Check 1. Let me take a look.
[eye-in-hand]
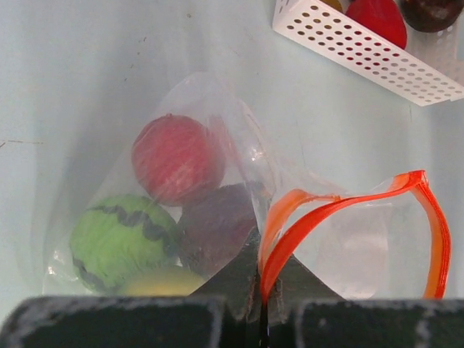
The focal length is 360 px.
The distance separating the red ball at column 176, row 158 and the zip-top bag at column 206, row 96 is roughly 12.1cm.
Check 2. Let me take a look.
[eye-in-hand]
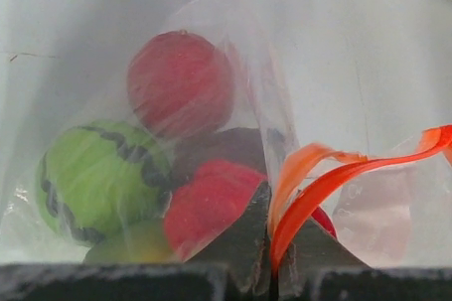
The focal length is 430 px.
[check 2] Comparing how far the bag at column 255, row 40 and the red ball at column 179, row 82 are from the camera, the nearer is the red ball.
